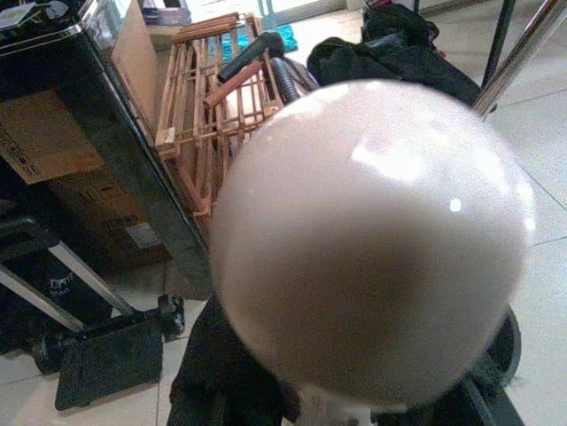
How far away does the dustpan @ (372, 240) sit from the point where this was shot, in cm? Maybe 4.9 centimetres.
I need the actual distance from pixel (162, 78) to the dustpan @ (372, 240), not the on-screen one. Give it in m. I'd say 0.967 metres.
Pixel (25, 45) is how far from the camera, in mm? Close to 468 millimetres.
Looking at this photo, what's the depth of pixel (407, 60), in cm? It's roughly 111.3 centimetres from the lens.
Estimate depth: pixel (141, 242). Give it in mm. Approximately 1003 millimetres.
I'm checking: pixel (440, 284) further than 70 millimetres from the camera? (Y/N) N.
